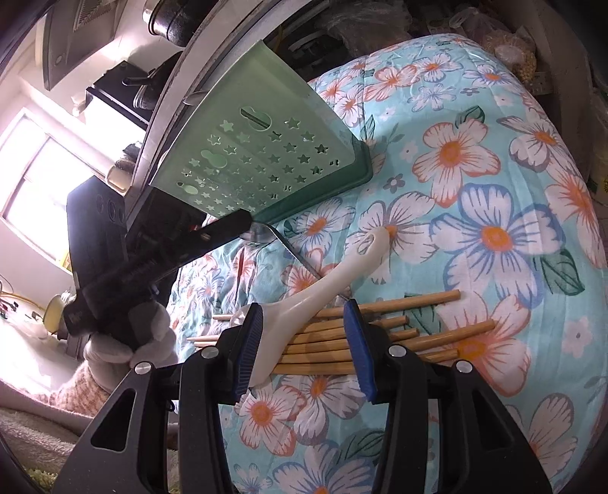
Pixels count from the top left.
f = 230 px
At which pixel can you see a white rice paddle, and how far away, in m? Answer 'none' if you can't see it. (334, 281), 0.141 m
How distant is the point at (416, 124) from the point at (369, 336)? The estimated distance from the point at (416, 124) to the point at (369, 336) is 0.169 m.
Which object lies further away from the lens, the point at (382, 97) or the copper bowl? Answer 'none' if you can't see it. none
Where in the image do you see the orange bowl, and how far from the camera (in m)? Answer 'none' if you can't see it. none
